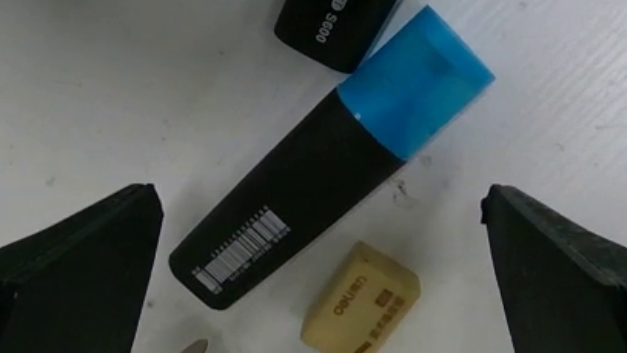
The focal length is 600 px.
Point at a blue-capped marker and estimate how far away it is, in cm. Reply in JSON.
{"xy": [373, 124], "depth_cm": 15.1}
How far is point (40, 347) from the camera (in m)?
0.093
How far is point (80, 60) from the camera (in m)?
0.168
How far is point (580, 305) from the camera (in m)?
0.091
